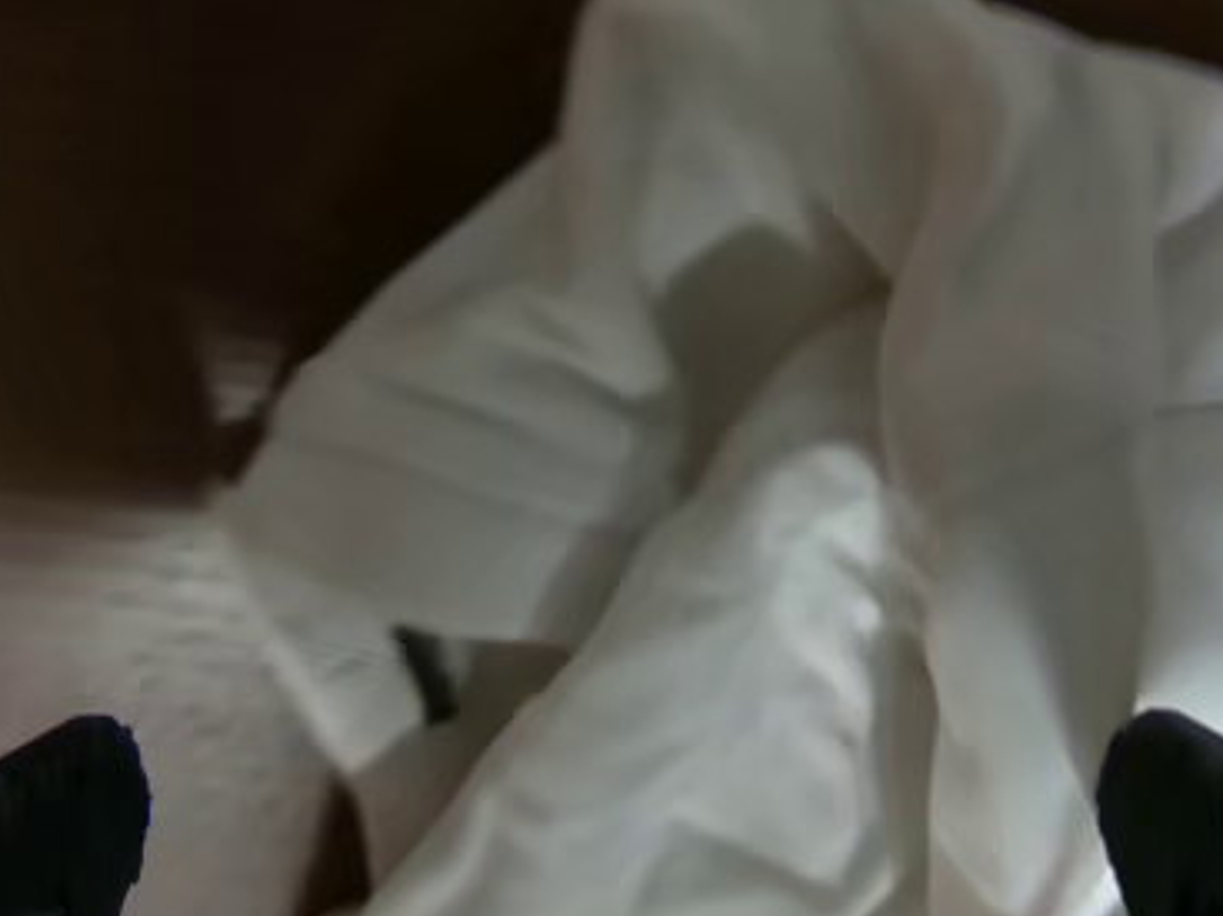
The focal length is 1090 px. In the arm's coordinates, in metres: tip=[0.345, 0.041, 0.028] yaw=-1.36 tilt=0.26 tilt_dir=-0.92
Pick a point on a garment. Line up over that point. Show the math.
Garment: at (964, 401)
Going straight down, the gripper lands at: (593, 700)
Offset right in the image ≈ 0.032 m
Offset up in the image ≈ 0.031 m
Image right, in the arm's axes = (cos(yaw), sin(yaw)) = (cos(-1.36), sin(-1.36)) = (0.209, -0.978)
Image up, in the arm's axes = (-sin(yaw), cos(yaw)) = (0.978, 0.209)
Move = offset right * image right + offset up * image up = 0.032 * (0.209, -0.978) + 0.031 * (0.978, 0.209) = (0.037, -0.025) m
New position = tip + move = (0.345, 0.041) + (0.037, -0.025) = (0.382, 0.016) m
Length of the move = sqrt(0.037^2 + (-0.025)^2) = 0.045 m
Lined up to begin with (within 0.02 m)? 0.045 >= 0.02, so no
